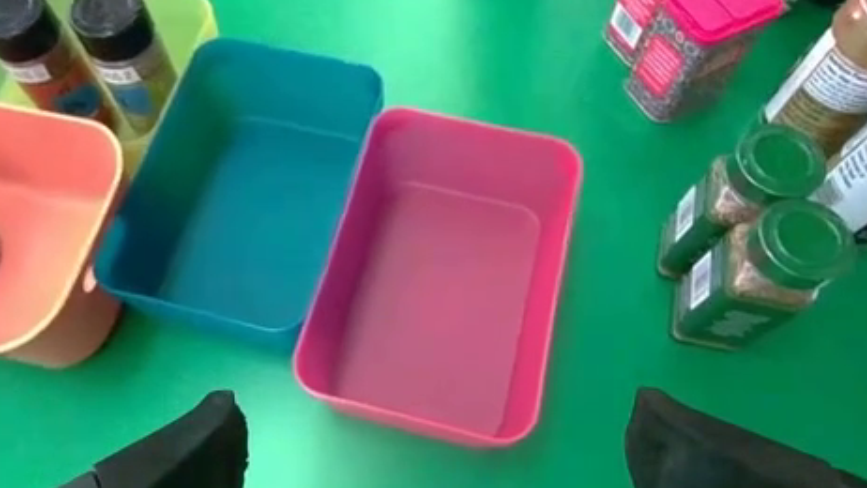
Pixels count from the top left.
Any idea how wide the dark-lidded jar @ <755, 280> is? Measure in m.
0.053 m
how long is the dark-lidded jar @ <755, 280>
Measure in m.
0.107 m
Figure out whether the orange tray @ <25, 162> or the dark-lidded jar @ <755, 280> is nearer the camera.
The dark-lidded jar
